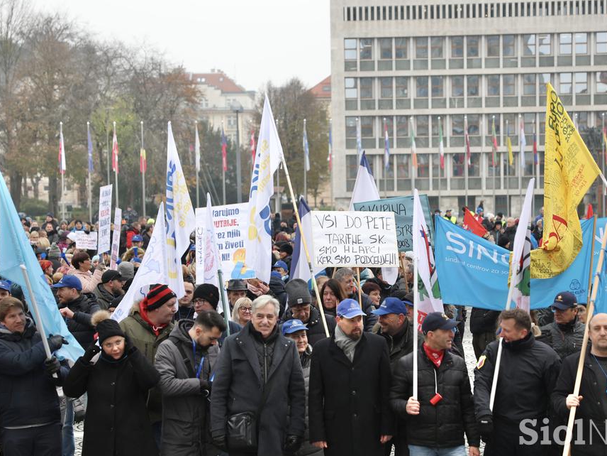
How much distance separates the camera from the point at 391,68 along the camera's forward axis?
74.9m

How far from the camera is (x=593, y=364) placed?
636 cm

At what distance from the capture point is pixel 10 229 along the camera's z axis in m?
7.15

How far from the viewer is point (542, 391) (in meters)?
6.62

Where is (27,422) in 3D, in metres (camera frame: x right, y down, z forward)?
(-1.85, 1.30, 6.74)

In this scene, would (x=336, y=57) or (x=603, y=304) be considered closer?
(x=603, y=304)

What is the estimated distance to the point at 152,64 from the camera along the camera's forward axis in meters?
64.3

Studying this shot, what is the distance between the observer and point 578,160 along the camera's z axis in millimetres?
8036

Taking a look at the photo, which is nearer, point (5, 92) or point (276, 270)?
point (276, 270)

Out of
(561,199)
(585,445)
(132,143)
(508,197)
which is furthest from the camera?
(508,197)

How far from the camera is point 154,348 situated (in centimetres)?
718

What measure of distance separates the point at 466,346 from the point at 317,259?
6744 mm

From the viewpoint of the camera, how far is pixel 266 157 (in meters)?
11.2

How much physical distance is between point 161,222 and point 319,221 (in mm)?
1563

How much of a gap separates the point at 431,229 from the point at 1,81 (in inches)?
2128

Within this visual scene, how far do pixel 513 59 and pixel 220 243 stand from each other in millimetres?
67601

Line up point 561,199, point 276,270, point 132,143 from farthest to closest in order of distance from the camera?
point 132,143, point 276,270, point 561,199

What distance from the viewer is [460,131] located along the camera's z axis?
74.4 m

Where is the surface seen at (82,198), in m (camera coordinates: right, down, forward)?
(-15.79, -2.10, 71.62)

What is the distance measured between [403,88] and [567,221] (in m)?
68.1

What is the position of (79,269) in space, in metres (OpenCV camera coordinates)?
(-2.59, 0.48, 11.62)

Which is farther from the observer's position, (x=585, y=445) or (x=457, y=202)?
(x=457, y=202)

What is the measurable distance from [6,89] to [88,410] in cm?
5561
